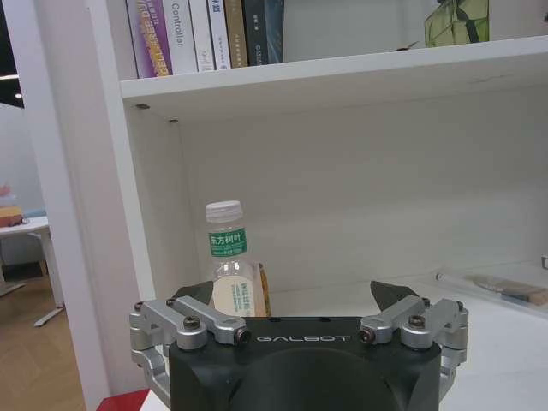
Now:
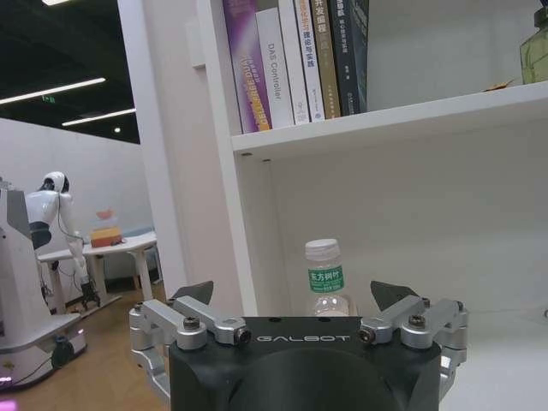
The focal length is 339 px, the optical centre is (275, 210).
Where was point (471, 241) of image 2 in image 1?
[378, 210]
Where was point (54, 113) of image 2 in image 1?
out of view
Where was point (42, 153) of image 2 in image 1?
out of view
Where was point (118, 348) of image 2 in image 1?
[18, 340]
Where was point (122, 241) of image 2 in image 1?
[23, 222]
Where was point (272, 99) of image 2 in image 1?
[173, 46]
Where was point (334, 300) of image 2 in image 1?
[236, 265]
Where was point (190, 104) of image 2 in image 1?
[85, 53]
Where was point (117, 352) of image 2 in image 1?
[17, 345]
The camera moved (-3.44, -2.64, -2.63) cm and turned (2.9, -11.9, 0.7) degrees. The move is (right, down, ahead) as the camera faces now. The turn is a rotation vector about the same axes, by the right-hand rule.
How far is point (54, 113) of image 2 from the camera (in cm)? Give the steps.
In image 1: out of view, so can't triangulate
Depth ≈ 542.0 cm
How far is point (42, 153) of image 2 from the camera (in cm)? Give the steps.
In image 1: out of view, so can't triangulate
Depth ≈ 365.0 cm
